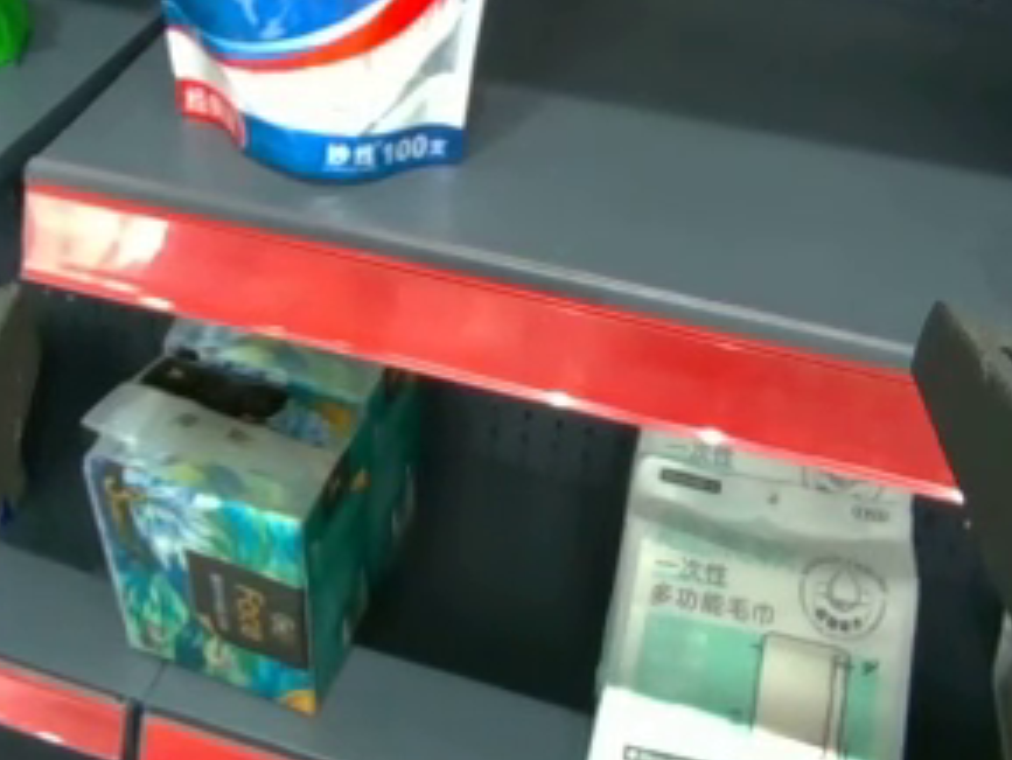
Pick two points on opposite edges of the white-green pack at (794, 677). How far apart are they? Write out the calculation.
Physical span ≈ 16.6 cm
Edges: (608, 649), (906, 695)
Apparent span = √((906 - 608)² + (695 - 649)²) = 302 px
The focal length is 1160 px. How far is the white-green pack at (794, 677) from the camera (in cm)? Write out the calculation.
Distance from the camera = focal length · physical span / apparent span = 1160 · 16.6 / 302 = 63.8 cm
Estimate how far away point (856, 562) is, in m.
0.69
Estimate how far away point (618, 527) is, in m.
0.80
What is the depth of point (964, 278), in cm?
41.4
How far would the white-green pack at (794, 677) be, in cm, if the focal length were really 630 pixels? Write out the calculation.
Distance from the camera = focal length · physical span / apparent span = 630 · 16.6 / 302 = 34.6 cm
